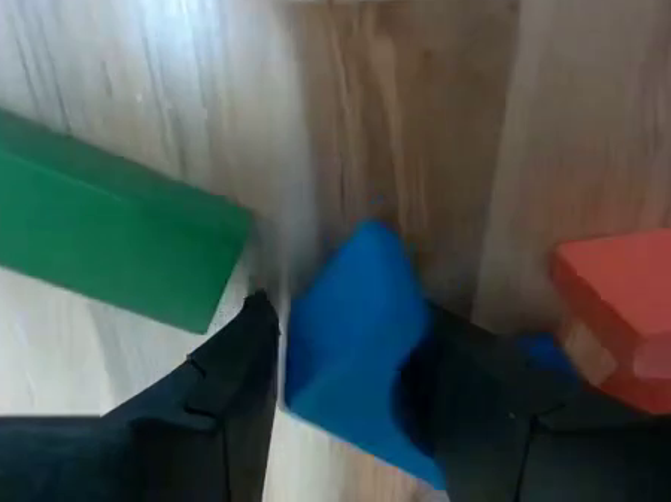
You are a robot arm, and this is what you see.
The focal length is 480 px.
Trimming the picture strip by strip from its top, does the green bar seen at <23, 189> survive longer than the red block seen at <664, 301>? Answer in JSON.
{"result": "no"}
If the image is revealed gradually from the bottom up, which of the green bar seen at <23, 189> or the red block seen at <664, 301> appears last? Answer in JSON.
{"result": "the green bar"}
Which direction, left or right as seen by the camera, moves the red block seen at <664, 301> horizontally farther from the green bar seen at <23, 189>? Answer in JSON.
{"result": "right"}
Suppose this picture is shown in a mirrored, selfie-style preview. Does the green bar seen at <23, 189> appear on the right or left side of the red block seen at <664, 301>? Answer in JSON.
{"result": "right"}
